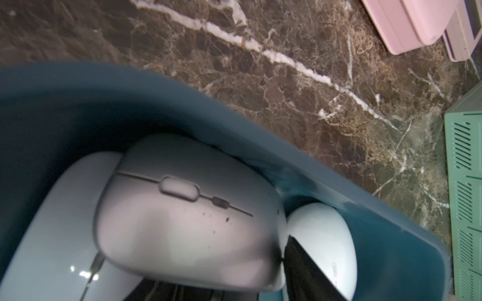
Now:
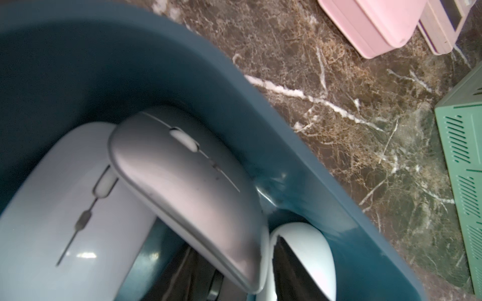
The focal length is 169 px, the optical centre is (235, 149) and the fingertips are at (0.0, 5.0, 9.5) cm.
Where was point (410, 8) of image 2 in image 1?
[444, 6]
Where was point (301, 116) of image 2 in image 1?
[326, 104]
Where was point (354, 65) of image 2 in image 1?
[379, 59]
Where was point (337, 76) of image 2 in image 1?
[363, 68]
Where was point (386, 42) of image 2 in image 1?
[418, 38]
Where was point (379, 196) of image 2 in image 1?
[386, 193]
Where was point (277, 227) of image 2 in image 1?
[292, 212]
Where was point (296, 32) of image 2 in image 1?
[331, 16]
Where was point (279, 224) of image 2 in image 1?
[296, 209]
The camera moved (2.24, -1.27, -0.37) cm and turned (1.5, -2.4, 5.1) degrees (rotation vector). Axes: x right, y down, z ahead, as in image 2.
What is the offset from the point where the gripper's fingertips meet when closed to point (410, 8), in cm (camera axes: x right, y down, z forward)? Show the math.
In image 1: (444, 6)
Lens distortion: small
Corrected for the turn = (444, 6) rotated by (-1.5, 2.4, -5.1) degrees = (443, -12)
Shift in x = 443 - 410 = 33 px
Pixels from centre = 443 - 235 = 208 px
Depth = (focal length * move right - pixels from centre * move ahead) / shift = (169 * 2.24 - 208 * (-0.37)) / 33 = (378.56 - (-76.96)) / 33 = 455.52 / 33 = 13.8 cm
Right of the camera ≈ 14.4 cm
Down from the camera ≈ -10.8 cm
From the fingertips = (right, down, depth) - fingertips = (14.4, -10.8, 13.8) - (0.0, 5.0, 9.5) = (14.4, -15.8, 4.3) cm
Would closing now pinch that exact spot? no
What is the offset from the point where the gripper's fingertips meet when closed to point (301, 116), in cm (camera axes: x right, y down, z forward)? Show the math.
In image 1: (326, 104)
Lens distortion: small
Corrected for the turn = (326, 104) rotated by (-1.5, 2.4, -5.1) degrees = (330, 99)
Shift in x = 330 - 301 = 29 px
Pixels from centre = 330 - 235 = 95 px
Depth = (focal length * move right - pixels from centre * move ahead) / shift = (169 * 2.24 - 95 * (-0.37)) / 29 = (378.56 - (-35.15)) / 29 = 413.71 / 29 = 14.3 cm
Right of the camera ≈ 5.6 cm
Down from the camera ≈ -2.6 cm
From the fingertips = (right, down, depth) - fingertips = (5.6, -2.6, 14.3) - (0.0, 5.0, 9.5) = (5.6, -7.6, 4.8) cm
Would closing now pinch that exact spot? no
